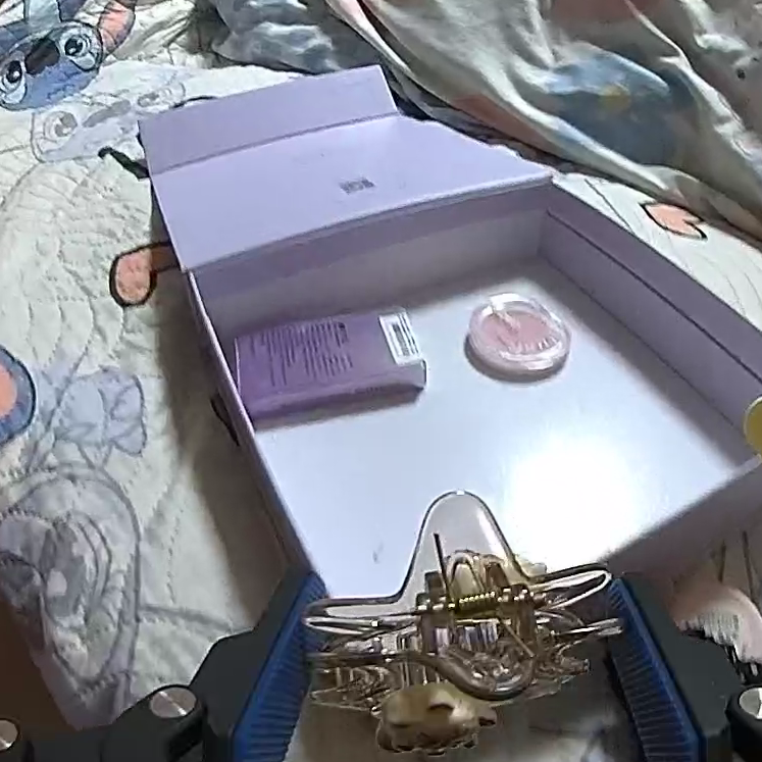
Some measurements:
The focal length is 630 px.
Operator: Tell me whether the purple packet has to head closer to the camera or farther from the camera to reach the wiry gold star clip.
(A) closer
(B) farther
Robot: A
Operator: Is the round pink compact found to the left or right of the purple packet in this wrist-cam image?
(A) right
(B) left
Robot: A
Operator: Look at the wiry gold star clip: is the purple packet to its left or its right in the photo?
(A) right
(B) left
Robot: B
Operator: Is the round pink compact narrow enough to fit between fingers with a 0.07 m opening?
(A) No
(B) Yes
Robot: B
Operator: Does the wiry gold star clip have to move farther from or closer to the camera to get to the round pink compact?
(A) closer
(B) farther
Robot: B
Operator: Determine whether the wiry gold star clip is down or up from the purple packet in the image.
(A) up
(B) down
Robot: B
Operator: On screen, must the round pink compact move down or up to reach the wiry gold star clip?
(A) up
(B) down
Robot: B
